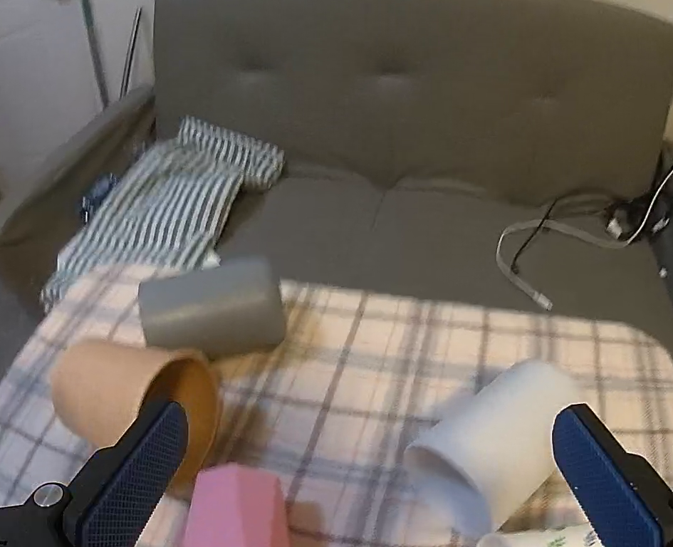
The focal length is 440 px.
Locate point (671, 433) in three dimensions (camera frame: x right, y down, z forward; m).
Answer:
(0.260, 0.127, 0.253)

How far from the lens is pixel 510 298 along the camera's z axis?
65.1cm

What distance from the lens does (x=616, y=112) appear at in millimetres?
697

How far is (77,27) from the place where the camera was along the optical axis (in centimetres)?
99.9

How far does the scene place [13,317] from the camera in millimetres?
1086

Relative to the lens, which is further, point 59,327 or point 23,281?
point 23,281

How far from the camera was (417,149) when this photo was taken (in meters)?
0.857

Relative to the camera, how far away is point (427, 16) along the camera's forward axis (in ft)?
2.343

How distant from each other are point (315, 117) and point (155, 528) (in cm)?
81.4

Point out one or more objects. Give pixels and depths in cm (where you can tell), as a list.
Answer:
- plaid-covered table (372, 368): 32.7 cm
- plain white cup (493, 443): 20.4 cm
- grey cup (212, 313): 29.7 cm
- tan cup (134, 400)

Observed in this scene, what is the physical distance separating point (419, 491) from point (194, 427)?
0.157 m

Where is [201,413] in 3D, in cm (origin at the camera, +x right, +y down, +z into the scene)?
(-9.4, 9.6, 28.3)

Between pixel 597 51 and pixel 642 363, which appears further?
pixel 597 51

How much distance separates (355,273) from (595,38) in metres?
0.639

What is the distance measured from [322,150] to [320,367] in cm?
67.1

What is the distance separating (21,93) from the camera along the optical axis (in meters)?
1.207

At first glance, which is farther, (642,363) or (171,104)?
(171,104)

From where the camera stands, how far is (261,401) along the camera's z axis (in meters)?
0.307
